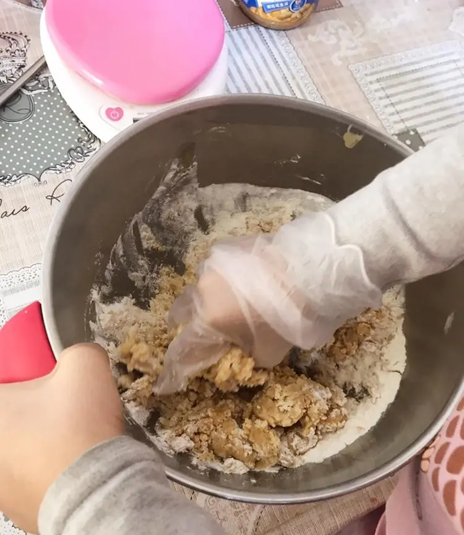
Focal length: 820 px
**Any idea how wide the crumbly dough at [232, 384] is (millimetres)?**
Looks like 210 millimetres.

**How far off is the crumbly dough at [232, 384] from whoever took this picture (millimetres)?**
Roughly 620 millimetres.

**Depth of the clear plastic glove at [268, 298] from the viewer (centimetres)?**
Close to 54.9 centimetres.

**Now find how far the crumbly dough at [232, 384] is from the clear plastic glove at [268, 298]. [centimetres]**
Around 10.2 centimetres, point to point.

